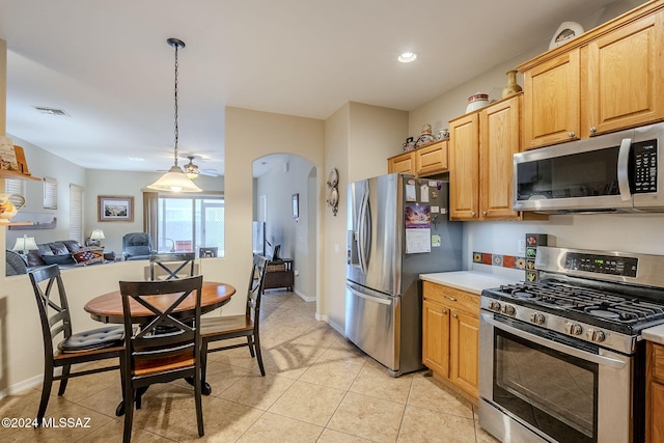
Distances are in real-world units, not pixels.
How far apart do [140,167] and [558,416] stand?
30.1 feet

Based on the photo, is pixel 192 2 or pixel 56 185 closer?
pixel 192 2

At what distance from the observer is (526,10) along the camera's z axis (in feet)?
6.65

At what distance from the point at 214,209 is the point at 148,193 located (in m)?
1.79

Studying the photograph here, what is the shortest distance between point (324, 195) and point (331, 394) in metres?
2.49

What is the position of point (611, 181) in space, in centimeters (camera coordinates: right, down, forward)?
(151, -22, 165)

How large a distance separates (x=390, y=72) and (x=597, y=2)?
146 centimetres

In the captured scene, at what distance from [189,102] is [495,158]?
133 inches

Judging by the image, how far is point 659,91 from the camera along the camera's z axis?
1489 millimetres

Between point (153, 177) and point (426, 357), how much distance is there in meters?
8.65

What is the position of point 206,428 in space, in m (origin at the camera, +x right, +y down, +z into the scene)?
(-0.82, 1.36, 2.00)

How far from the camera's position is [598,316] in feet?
4.68

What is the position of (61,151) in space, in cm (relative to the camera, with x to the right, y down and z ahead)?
(-545, -140, 616)

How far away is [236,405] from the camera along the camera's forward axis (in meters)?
2.27

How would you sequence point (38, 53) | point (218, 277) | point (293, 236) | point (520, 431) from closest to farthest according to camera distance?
point (520, 431) < point (38, 53) < point (218, 277) < point (293, 236)

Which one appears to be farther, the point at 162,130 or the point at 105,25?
the point at 162,130

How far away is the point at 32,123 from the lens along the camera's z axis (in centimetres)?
441

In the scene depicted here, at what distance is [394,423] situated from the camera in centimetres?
207

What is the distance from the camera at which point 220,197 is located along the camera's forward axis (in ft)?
30.8

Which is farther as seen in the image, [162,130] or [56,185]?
[56,185]

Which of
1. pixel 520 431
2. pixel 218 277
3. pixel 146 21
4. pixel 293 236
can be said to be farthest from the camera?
pixel 293 236

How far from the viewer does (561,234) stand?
2.21m

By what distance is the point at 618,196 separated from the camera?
5.28 ft
